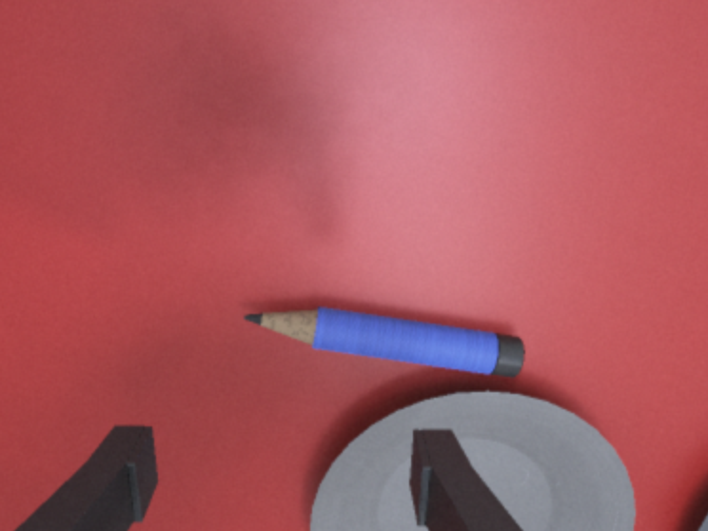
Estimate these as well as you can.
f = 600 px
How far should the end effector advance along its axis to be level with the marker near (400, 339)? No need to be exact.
approx. 4 inches
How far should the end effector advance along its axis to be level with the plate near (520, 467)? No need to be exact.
approx. 4 inches
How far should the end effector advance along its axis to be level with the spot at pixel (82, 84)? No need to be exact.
approx. 5 inches
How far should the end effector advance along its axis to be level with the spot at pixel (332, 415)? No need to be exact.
approx. 5 inches
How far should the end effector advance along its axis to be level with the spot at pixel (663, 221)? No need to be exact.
approx. 5 inches
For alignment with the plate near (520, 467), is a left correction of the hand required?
no
